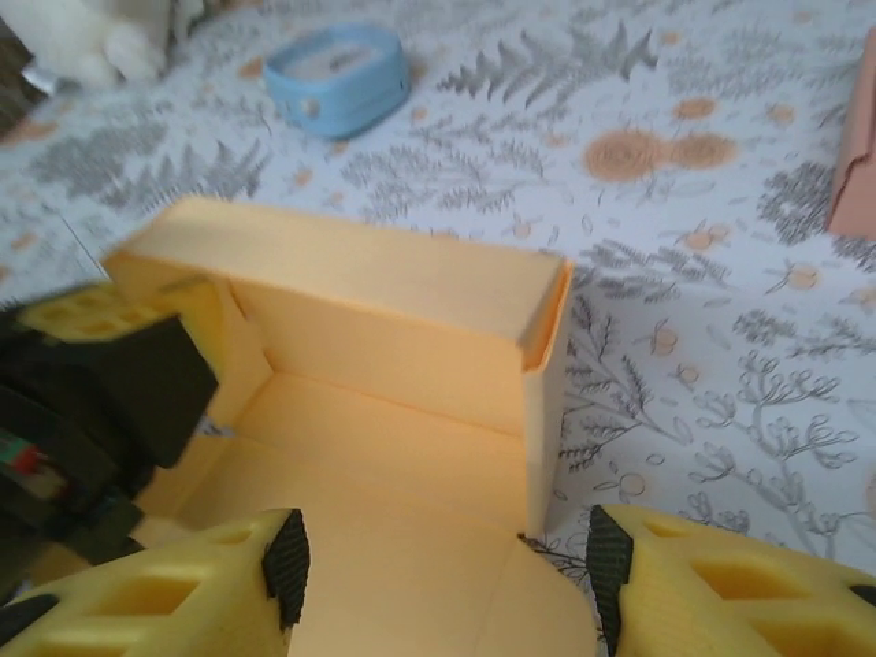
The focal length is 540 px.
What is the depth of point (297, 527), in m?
0.090
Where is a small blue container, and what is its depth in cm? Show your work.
Position in the image: (342, 75)
Opposite edges: (281, 110), (402, 50)
Size in the image = √((402 − 281)² + (110 − 50)²) = 135 px
True size ≈ 9.6 cm
Depth = focal length × true size ÷ size in the image = 540 × 9.6 ÷ 135 = 38.4 cm
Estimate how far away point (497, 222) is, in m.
0.306
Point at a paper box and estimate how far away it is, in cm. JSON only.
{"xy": [390, 362], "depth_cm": 22.3}
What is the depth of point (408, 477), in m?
0.226
